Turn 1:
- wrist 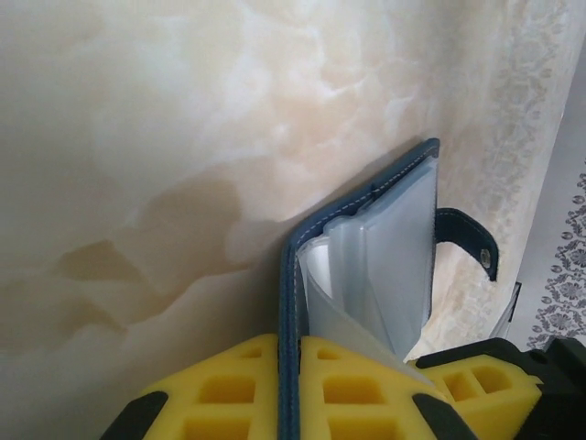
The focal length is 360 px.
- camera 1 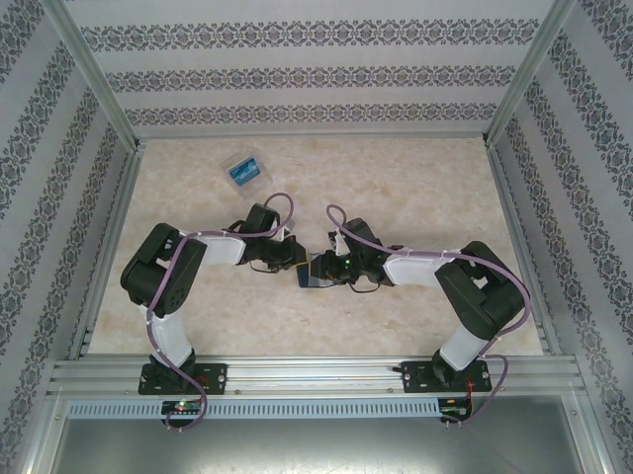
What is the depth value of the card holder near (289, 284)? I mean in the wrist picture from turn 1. The depth is 9.3 centimeters.
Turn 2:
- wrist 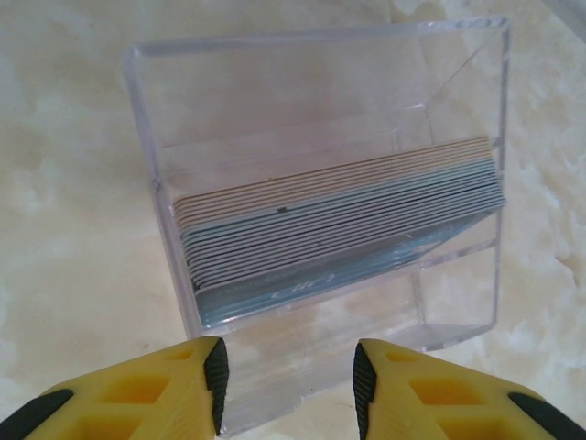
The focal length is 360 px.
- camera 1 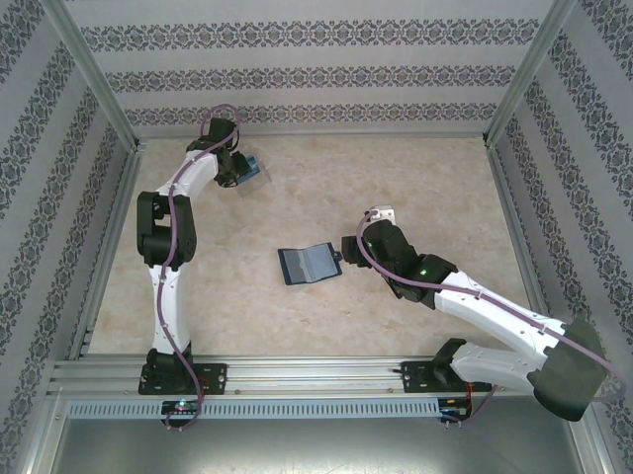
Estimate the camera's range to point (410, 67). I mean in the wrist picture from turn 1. 13.2 centimeters, roughly.
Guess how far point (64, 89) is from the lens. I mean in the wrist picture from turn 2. Around 12.2 centimeters.
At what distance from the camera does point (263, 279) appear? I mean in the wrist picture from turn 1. 10.0 centimeters.
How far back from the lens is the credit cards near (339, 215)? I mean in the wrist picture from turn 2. The depth is 9.1 centimeters.
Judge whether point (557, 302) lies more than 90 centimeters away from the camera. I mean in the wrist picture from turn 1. No
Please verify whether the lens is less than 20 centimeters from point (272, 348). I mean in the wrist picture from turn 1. Yes
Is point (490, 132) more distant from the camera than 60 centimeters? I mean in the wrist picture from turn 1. No
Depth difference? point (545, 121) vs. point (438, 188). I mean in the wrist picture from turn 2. by 9.3 centimeters
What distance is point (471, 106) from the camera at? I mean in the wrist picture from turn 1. Approximately 19.4 centimeters.
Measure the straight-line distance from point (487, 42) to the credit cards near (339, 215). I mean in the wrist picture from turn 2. Around 14.9 centimeters, point to point.
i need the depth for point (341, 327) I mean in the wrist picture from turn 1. Around 9.2 centimeters.
